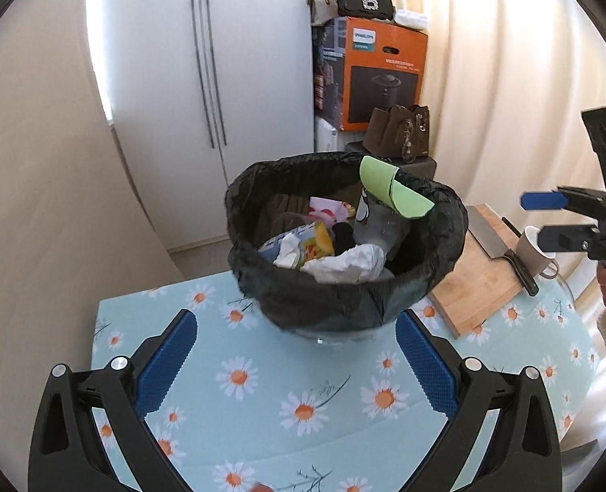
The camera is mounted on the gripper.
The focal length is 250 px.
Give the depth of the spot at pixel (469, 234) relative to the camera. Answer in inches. 18.0
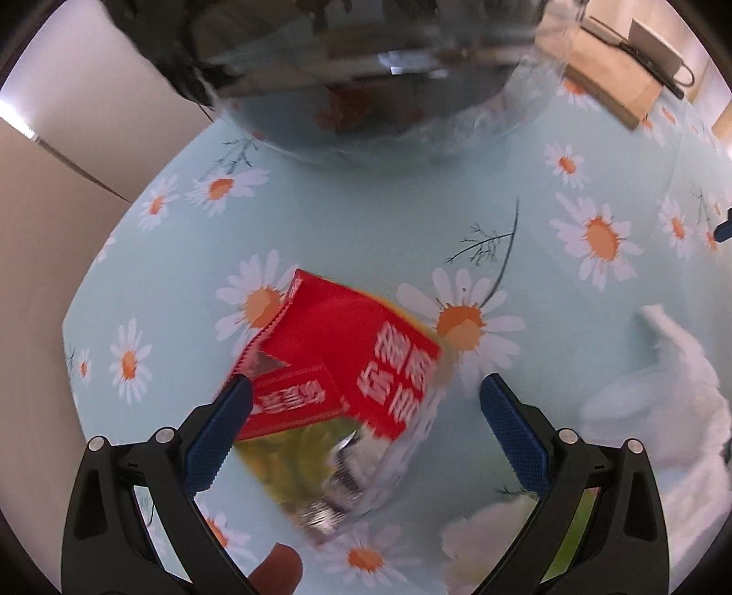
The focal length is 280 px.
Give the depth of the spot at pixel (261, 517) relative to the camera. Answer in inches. 4.5
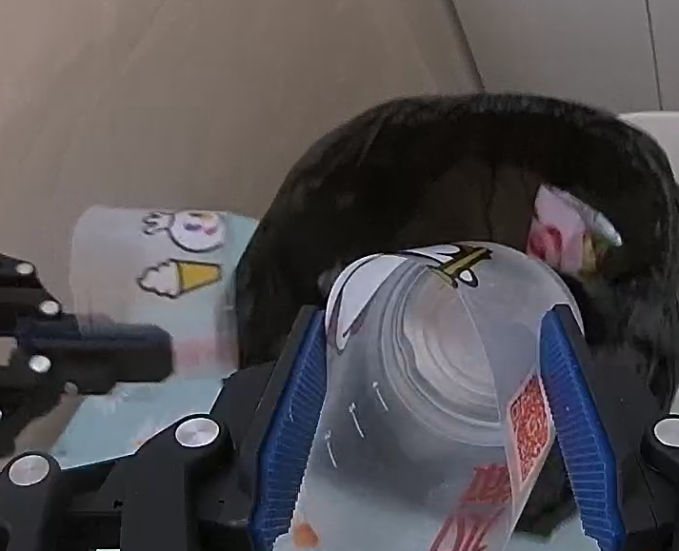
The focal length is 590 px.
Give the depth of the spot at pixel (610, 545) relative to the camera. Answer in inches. 2.6
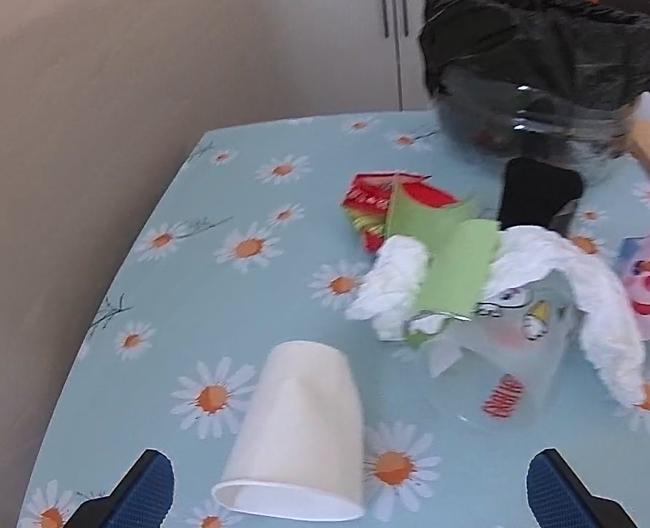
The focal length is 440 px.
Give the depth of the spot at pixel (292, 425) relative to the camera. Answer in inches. 8.1
